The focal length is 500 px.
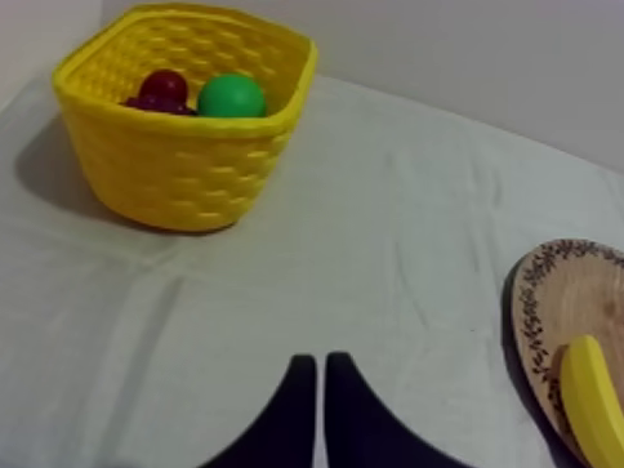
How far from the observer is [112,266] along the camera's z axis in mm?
350

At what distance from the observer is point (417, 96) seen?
0.64 metres

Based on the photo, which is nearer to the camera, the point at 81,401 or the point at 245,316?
the point at 81,401

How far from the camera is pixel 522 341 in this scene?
0.35m

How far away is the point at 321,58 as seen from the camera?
0.63 m

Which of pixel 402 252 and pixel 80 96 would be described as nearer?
pixel 80 96

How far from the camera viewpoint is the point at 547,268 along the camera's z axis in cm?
42.0

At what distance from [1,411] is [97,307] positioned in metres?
0.10

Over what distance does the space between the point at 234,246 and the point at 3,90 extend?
1.063 feet

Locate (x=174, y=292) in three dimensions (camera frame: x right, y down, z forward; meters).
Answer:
(-0.098, 0.041, 0.345)

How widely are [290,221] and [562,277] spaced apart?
9.92 inches

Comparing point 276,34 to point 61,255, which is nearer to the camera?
point 61,255

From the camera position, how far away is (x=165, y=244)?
37.6cm

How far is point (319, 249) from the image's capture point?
1.316 ft

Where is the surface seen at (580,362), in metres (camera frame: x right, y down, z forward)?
(0.200, 0.095, 0.323)

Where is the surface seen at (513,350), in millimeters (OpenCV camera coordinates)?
(154, 88, 352)

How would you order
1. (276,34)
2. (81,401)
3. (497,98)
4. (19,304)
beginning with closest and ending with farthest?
(81,401)
(19,304)
(276,34)
(497,98)

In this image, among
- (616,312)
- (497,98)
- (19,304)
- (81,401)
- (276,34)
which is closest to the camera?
(81,401)

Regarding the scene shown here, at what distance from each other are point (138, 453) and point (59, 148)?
1.031ft

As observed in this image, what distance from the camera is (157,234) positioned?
382 mm

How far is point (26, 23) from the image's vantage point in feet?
1.49

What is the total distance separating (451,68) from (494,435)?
1.552ft

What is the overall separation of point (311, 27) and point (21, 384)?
0.53 m
